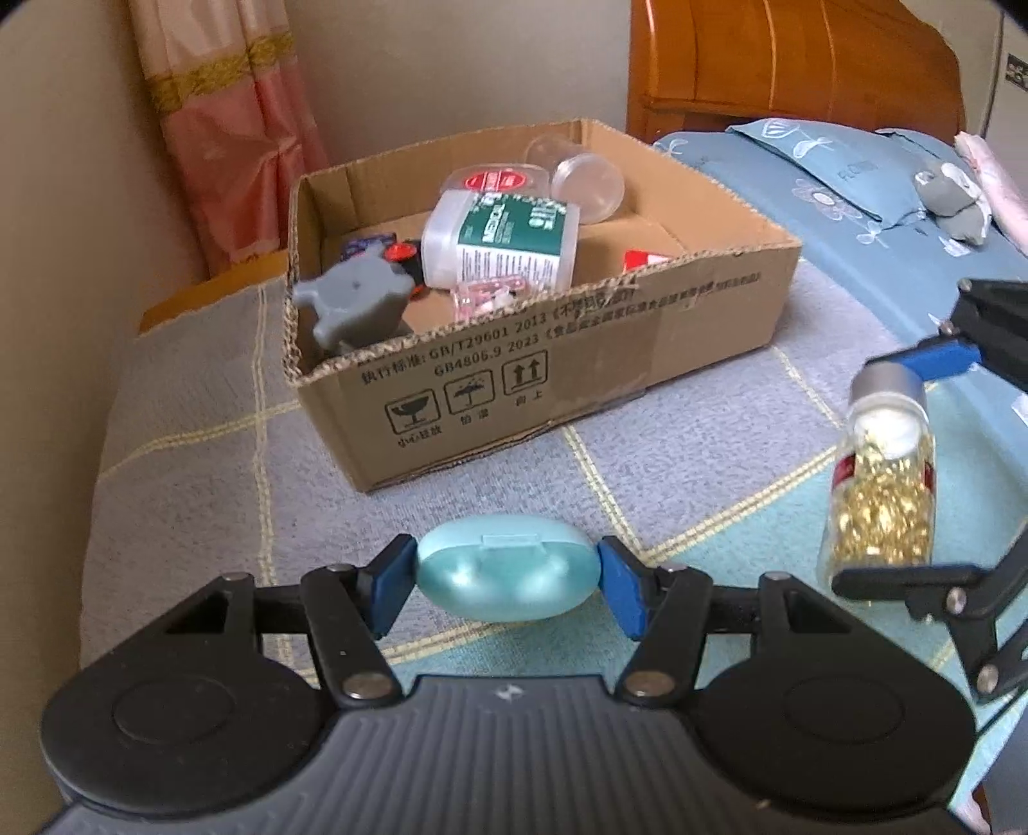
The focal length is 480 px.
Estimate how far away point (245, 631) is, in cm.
7.2
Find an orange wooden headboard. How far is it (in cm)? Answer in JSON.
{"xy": [708, 65], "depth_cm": 74.7}
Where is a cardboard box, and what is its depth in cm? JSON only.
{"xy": [401, 407], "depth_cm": 18.4}
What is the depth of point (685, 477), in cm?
21.5
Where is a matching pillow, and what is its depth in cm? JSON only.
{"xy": [861, 166], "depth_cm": 65.3}
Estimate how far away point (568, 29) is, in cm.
78.4
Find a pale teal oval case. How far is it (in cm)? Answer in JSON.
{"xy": [505, 566], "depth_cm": 13.3}
